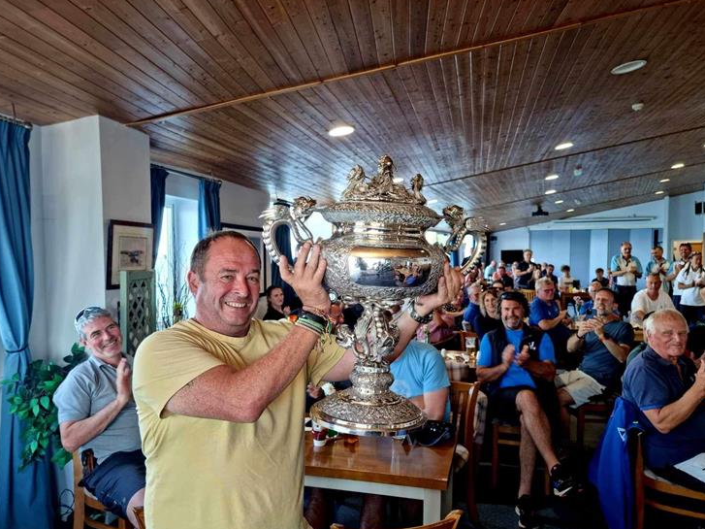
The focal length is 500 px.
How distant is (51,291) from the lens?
11.1 feet

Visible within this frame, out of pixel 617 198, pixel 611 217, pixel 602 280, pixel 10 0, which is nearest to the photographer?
pixel 10 0

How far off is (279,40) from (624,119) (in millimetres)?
4466

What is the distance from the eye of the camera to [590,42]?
120 inches

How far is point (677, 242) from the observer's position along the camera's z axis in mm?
14396

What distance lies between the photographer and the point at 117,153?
3.38 m

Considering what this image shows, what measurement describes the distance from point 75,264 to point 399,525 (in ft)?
8.88

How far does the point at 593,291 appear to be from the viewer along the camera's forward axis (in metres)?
5.32

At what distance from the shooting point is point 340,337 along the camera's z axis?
3.46ft

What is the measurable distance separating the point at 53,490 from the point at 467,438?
107 inches

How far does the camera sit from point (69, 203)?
3318 millimetres

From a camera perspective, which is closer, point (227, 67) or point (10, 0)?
point (10, 0)

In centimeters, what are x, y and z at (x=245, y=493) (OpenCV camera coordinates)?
(-26, 56, 121)

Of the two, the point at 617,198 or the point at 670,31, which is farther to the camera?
the point at 617,198

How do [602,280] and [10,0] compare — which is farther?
[602,280]

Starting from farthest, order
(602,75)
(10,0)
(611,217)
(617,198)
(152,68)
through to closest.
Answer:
(611,217)
(617,198)
(602,75)
(152,68)
(10,0)

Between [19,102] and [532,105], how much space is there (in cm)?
366

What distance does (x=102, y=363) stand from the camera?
2763 mm

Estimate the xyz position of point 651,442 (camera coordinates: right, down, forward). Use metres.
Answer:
(1.60, 0.95, 2.64)

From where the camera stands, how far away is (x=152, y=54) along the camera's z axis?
7.66 ft

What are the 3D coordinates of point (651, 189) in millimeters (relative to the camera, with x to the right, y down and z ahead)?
(8187, -2046, 13535)

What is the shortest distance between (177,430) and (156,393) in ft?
0.48

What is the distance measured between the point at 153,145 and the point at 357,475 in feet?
10.2
